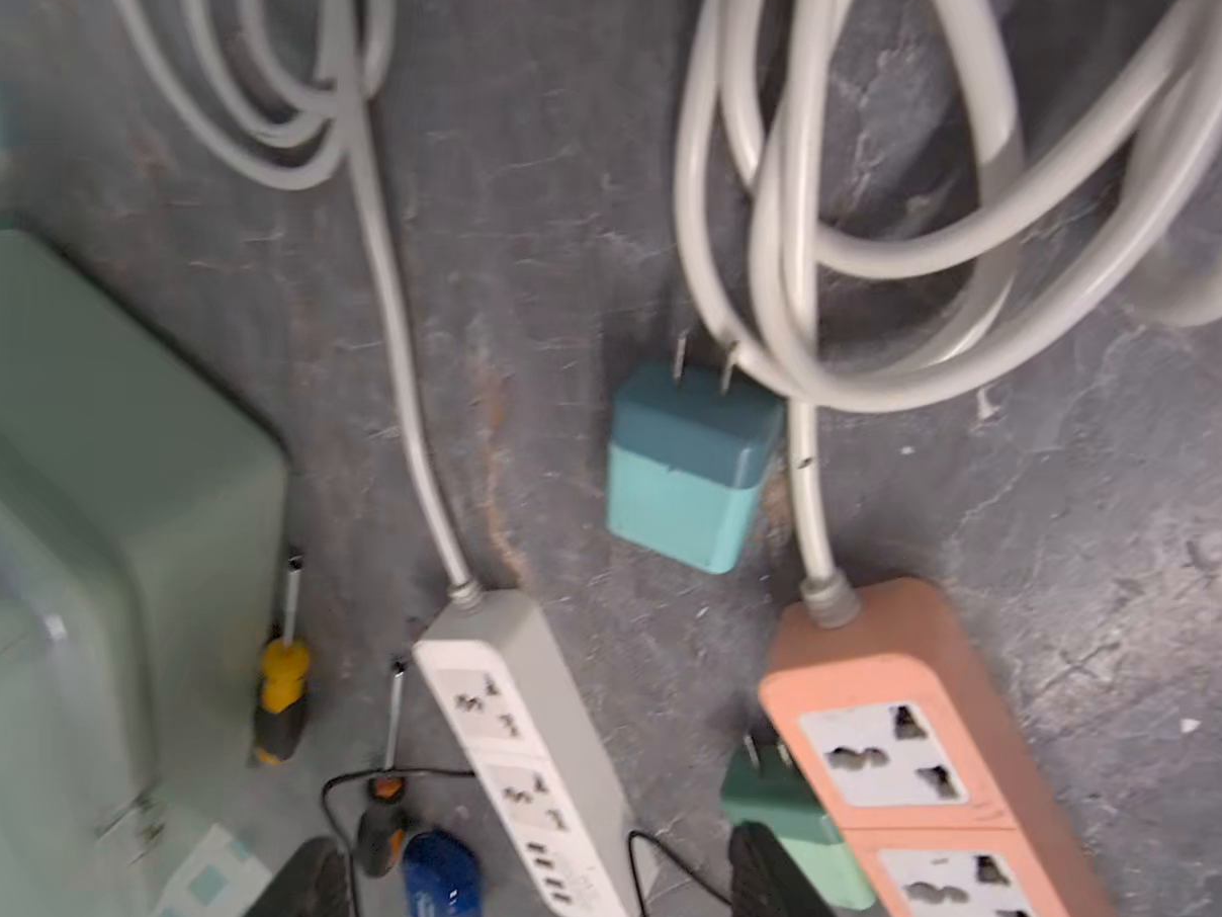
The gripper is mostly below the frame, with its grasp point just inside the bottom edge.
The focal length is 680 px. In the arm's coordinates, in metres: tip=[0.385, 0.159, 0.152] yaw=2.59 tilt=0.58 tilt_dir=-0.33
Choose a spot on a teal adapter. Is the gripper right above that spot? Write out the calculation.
Teal adapter: at (692, 439)
Where the gripper would land: (792, 468)
Offset right in the picture: about -0.024 m
Offset up in the picture: about 0.010 m
Picture right, in the arm's axes = (cos(yaw), sin(yaw)) = (cos(2.59), sin(2.59)) = (-0.852, 0.524)
Picture up, in the arm's axes = (-sin(yaw), cos(yaw)) = (-0.524, -0.852)
Move = offset right * picture right + offset up * picture up = -0.024 * (-0.852, 0.524) + 0.010 * (-0.524, -0.852) = (0.015, -0.021) m
New position = tip + move = (0.385, 0.159) + (0.015, -0.021) = (0.400, 0.138) m
Distance to move = sqrt(0.015^2 + (-0.021)^2) = 0.026 m
Lined up (within 0.02 m)? 0.026 >= 0.02, so no
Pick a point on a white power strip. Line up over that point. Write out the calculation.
White power strip: at (490, 655)
Where the gripper would land: (792, 468)
Offset right in the picture: about -0.091 m
Offset up in the picture: about -0.098 m
Picture right, in the arm's axes = (cos(yaw), sin(yaw)) = (cos(2.59), sin(2.59)) = (-0.852, 0.524)
Picture up, in the arm's axes = (-sin(yaw), cos(yaw)) = (-0.524, -0.852)
Move = offset right * picture right + offset up * picture up = -0.091 * (-0.852, 0.524) + (-0.098) * (-0.524, -0.852) = (0.129, 0.036) m
New position = tip + move = (0.385, 0.159) + (0.129, 0.036) = (0.514, 0.195) m
Distance to move = sqrt(0.129^2 + 0.036^2) = 0.134 m
Already lined up (within 0.02 m)? 0.134 >= 0.02, so no
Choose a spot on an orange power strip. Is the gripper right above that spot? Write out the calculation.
Orange power strip: at (881, 700)
Where the gripper would land: (792, 468)
Offset right in the picture: about 0.038 m
Offset up in the picture: about -0.045 m
Picture right, in the arm's axes = (cos(yaw), sin(yaw)) = (cos(2.59), sin(2.59)) = (-0.852, 0.524)
Picture up, in the arm's axes = (-sin(yaw), cos(yaw)) = (-0.524, -0.852)
Move = offset right * picture right + offset up * picture up = 0.038 * (-0.852, 0.524) + (-0.045) * (-0.524, -0.852) = (-0.009, 0.058) m
New position = tip + move = (0.385, 0.159) + (-0.009, 0.058) = (0.376, 0.217) m
Distance to move = sqrt((-0.009)^2 + 0.058^2) = 0.059 m
Lined up (within 0.02 m)? 0.059 >= 0.02, so no
